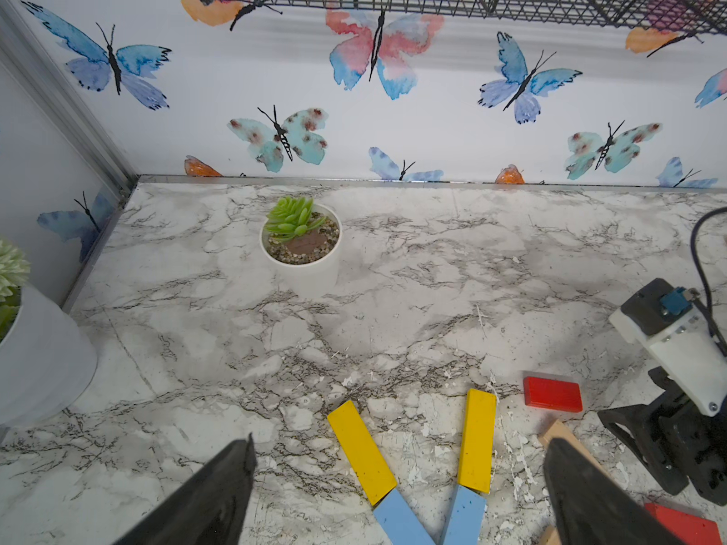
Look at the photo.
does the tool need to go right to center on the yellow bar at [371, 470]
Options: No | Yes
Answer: No
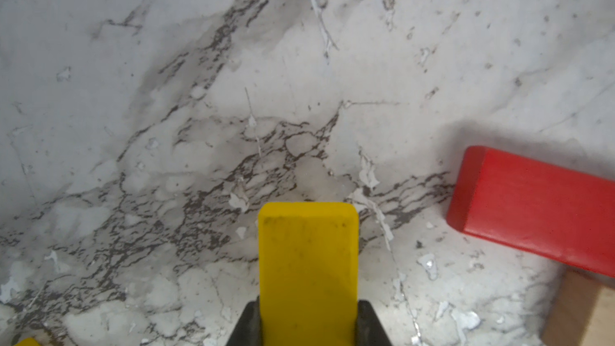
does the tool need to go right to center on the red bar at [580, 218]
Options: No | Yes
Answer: Yes
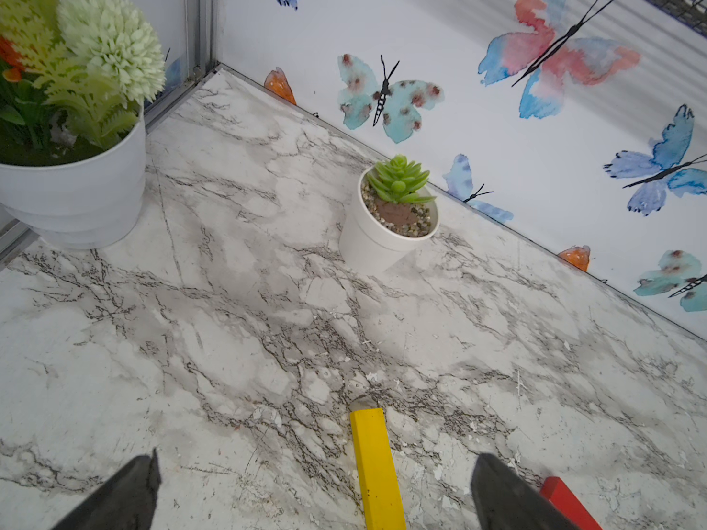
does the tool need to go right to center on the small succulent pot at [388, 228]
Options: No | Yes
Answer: Yes
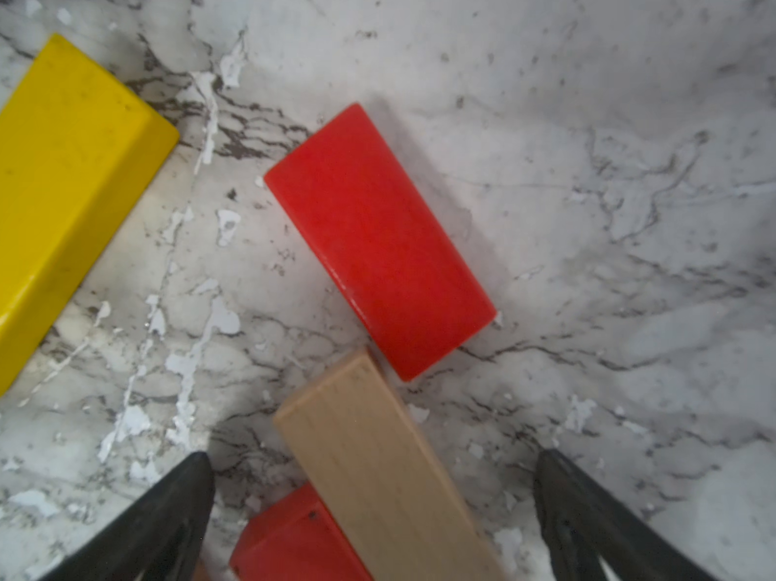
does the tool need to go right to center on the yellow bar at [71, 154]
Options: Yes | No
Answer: No
